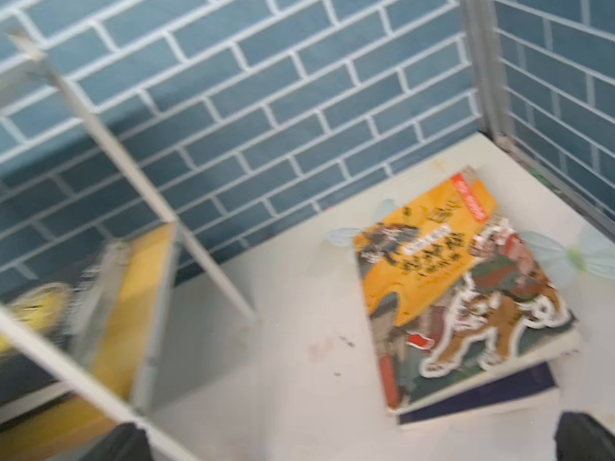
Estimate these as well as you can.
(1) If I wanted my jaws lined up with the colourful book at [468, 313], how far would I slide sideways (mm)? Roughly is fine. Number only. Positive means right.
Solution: 116
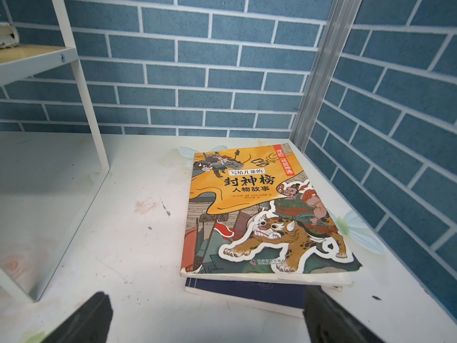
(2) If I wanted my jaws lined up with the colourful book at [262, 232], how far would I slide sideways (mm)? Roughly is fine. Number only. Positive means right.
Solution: 70
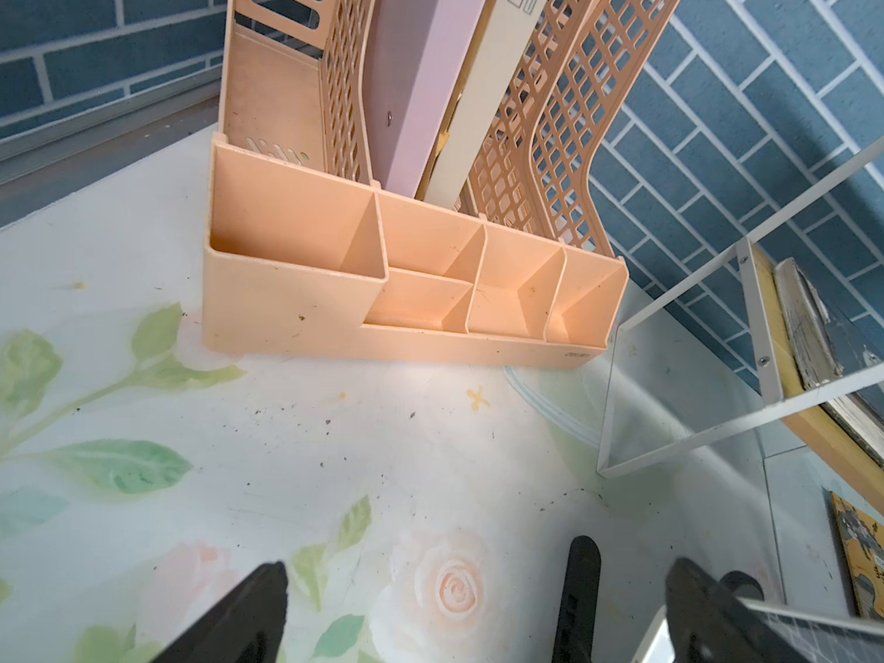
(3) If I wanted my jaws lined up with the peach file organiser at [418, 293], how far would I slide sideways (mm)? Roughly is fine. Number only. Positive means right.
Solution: -41
